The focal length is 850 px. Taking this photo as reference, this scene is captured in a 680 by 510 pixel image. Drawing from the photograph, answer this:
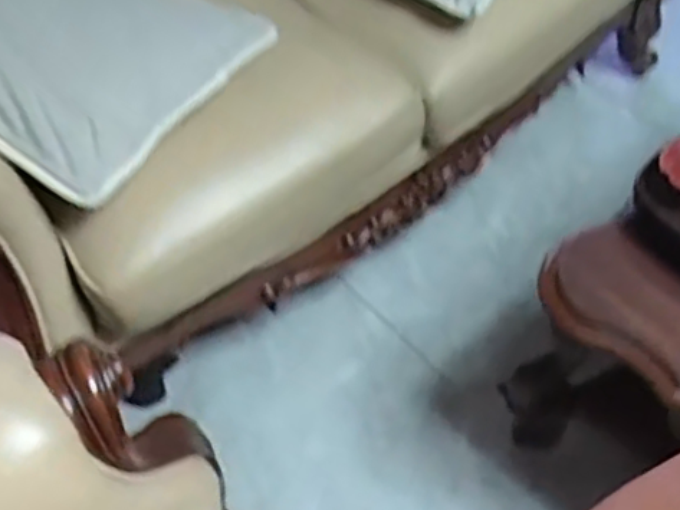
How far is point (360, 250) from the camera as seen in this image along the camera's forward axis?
60.67 inches

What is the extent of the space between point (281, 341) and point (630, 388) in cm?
64.7

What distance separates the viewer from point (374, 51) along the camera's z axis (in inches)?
54.16

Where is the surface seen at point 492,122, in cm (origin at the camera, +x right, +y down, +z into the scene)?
(28.3, -24.3, 157.4)

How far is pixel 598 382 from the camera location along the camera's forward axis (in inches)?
52.58

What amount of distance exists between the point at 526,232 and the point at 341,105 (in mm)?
610

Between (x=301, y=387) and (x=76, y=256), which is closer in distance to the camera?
(x=76, y=256)

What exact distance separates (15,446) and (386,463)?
0.76 m

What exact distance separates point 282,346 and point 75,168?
57.9 cm

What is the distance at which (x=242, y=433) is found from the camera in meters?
1.47

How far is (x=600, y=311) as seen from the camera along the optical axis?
1.03 metres

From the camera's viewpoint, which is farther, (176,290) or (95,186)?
(176,290)

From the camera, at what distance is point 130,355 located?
1.47m

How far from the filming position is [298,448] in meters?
1.47

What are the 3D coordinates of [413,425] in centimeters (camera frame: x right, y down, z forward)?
(13.5, 31.4, 152.8)

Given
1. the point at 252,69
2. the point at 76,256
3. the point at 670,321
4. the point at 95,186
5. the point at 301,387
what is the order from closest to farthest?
the point at 670,321 → the point at 95,186 → the point at 76,256 → the point at 252,69 → the point at 301,387

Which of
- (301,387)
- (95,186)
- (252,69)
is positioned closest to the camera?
(95,186)

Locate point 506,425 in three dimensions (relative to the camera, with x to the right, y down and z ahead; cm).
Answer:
(30.5, 31.3, 151.7)

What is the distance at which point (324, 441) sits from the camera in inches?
58.52

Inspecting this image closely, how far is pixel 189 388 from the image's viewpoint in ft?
4.88

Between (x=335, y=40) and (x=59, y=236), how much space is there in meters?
0.53

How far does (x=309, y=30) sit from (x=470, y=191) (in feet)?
1.83

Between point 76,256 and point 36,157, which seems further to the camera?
point 76,256
